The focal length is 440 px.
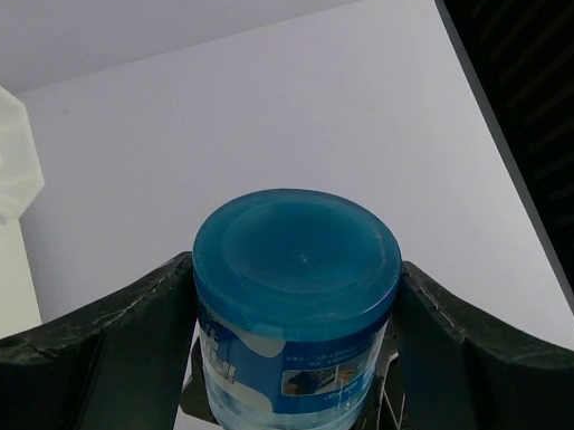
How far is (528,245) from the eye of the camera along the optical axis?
78.2 centimetres

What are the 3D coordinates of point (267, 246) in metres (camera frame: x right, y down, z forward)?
(-0.006, 0.009, 0.130)

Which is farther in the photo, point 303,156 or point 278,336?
point 303,156

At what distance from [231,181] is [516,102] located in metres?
3.02

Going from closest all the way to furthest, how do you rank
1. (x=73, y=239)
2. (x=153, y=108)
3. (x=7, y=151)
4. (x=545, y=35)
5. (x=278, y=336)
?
(x=278, y=336), (x=7, y=151), (x=73, y=239), (x=153, y=108), (x=545, y=35)

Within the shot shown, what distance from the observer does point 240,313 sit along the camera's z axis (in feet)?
0.36

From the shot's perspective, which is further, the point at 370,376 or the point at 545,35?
the point at 545,35

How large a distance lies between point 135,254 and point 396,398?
640mm

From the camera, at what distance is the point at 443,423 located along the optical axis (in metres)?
0.09

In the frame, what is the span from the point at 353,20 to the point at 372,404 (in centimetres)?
85.7

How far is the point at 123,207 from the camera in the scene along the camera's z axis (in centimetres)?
80.1

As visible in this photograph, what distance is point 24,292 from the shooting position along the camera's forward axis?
69.4 centimetres

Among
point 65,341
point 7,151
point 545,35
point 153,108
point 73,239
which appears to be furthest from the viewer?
point 545,35

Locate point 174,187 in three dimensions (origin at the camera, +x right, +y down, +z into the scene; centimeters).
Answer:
(-20.3, -5.1, 81.0)

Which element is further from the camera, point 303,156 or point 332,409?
point 303,156

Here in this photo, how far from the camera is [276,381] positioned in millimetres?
120

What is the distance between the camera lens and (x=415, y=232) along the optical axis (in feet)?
2.59

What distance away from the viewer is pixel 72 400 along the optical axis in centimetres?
7.0

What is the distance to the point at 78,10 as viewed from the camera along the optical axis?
697 mm

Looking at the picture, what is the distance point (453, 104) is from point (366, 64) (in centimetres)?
18.8

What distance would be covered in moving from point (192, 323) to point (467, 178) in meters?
0.77

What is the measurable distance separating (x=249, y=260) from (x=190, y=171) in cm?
71.8

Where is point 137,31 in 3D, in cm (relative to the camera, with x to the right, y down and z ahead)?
(-26.0, -32.0, 78.0)
